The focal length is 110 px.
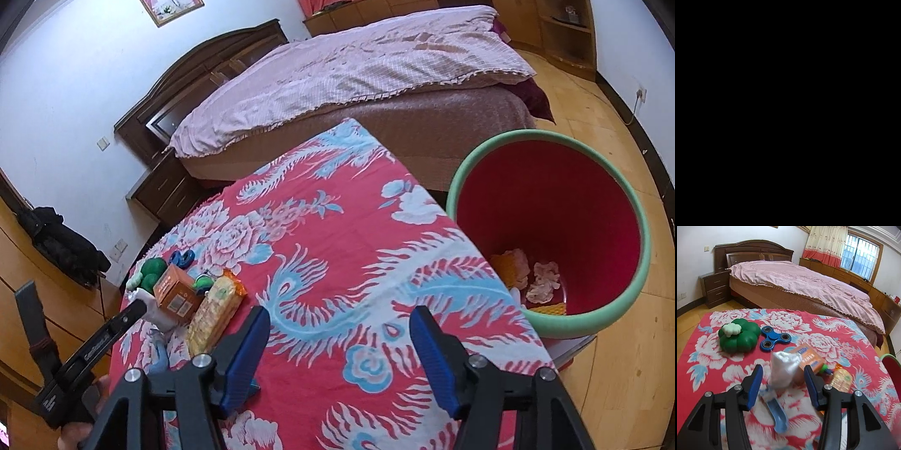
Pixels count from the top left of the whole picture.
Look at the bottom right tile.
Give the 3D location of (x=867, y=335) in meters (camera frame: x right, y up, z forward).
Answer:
(0.563, 0.024, 0.614)

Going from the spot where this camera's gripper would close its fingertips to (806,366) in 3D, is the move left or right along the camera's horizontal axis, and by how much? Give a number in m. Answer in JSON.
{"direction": "right", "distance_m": 0.025}

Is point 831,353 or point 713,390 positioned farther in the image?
point 831,353

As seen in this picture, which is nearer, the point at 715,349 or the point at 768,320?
the point at 715,349

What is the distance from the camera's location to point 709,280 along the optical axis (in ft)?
3.16

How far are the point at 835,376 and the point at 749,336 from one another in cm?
17.5

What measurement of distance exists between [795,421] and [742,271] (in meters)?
1.54

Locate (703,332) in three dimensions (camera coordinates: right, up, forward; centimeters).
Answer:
(-22.2, 1.6, 20.8)

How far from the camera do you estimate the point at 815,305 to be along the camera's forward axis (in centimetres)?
74.7

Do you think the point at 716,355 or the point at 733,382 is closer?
the point at 733,382

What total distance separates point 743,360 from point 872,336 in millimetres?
818

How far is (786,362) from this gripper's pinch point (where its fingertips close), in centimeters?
1.7

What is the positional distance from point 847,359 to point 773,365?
0.19m

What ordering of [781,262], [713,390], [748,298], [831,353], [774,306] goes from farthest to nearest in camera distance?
[781,262]
[748,298]
[774,306]
[831,353]
[713,390]

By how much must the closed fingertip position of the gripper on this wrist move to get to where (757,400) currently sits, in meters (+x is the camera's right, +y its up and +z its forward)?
(-0.041, -0.057, 0.005)

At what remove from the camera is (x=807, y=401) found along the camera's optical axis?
0.15 m

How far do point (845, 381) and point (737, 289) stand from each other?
1.51m

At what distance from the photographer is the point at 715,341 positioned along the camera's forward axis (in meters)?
0.20

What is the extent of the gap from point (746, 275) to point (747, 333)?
4.043ft

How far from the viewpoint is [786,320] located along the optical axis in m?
0.30

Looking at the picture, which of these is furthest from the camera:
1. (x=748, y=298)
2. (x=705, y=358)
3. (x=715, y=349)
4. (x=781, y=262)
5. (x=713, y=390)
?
(x=781, y=262)

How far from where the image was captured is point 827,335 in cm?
28.1

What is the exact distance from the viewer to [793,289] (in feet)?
2.69

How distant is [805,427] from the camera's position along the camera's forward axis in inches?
4.49

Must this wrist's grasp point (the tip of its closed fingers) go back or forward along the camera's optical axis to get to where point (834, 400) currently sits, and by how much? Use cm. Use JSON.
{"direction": "back", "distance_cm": 7.0}

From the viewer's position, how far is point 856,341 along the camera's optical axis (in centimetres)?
29.2

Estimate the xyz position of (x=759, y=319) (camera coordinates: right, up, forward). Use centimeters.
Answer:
(-8.2, 5.1, 28.1)
